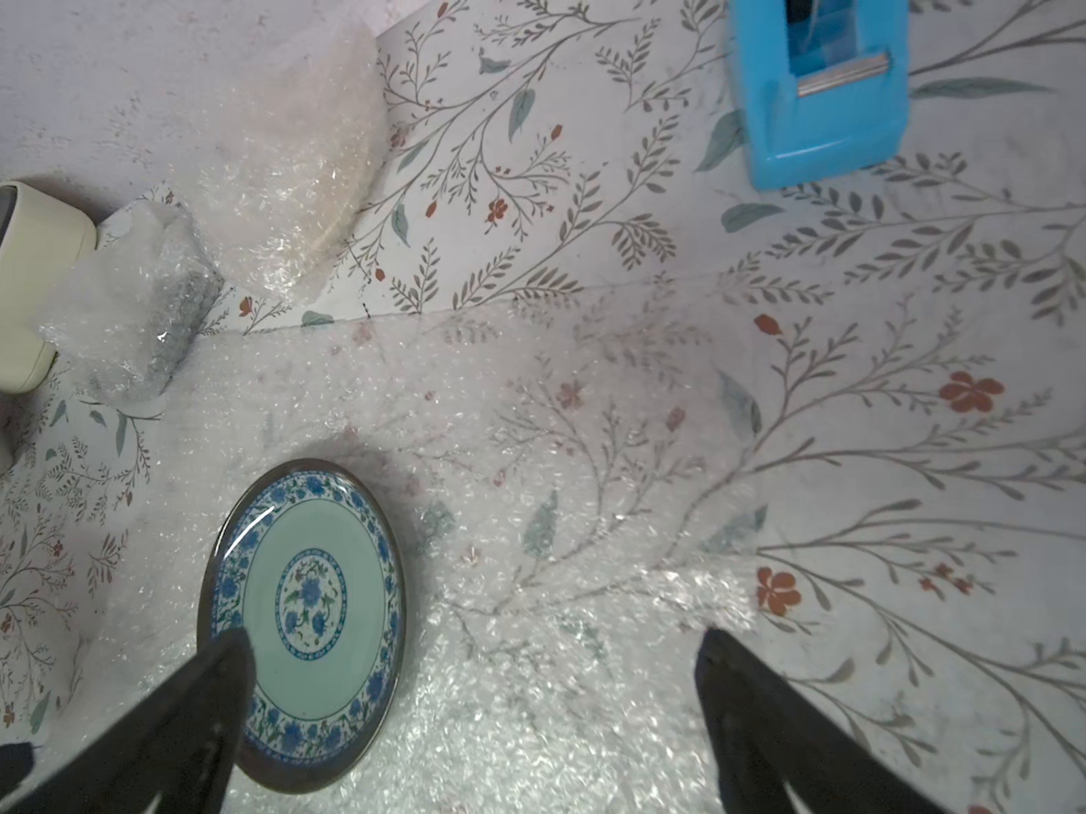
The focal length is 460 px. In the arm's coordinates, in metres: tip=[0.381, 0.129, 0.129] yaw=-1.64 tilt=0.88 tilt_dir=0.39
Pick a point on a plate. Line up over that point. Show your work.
Plate: at (302, 574)
Going straight down, the gripper lands at: (608, 606)
Error right in the picture ≈ -0.180 m
Error up in the picture ≈ 0.006 m
Picture right, in the arm's axes = (cos(yaw), sin(yaw)) = (cos(-1.64), sin(-1.64)) = (-0.069, -0.998)
Picture up, in the arm's axes = (-sin(yaw), cos(yaw)) = (0.998, -0.069)
Move = error right × picture right + error up × picture up = -0.180 × (-0.069, -0.998) + 0.006 × (0.998, -0.069) = (0.018, 0.179) m
Target = tip + move = (0.381, 0.129) + (0.018, 0.179) = (0.399, 0.308) m
Length of the move = √(0.018² + 0.179²) = 0.180 m
Lined up already (within 0.02 m)? 0.180 ≥ 0.02, so no
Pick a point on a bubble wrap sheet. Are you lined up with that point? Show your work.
Bubble wrap sheet: at (533, 428)
Going straight down, the gripper lands at: (608, 606)
Error right in the picture ≈ -0.030 m
Error up in the picture ≈ 0.074 m
Picture right, in the arm's axes = (cos(yaw), sin(yaw)) = (cos(-1.64), sin(-1.64)) = (-0.069, -0.998)
Picture up, in the arm's axes = (-sin(yaw), cos(yaw)) = (0.998, -0.069)
Move = error right × picture right + error up × picture up = -0.030 × (-0.069, -0.998) + 0.074 × (0.998, -0.069) = (0.076, 0.025) m
Target = tip + move = (0.381, 0.129) + (0.076, 0.025) = (0.457, 0.154) m
Length of the move = √(0.076² + 0.025²) = 0.080 m
Lined up (within 0.02 m)? 0.080 ≥ 0.02, so no
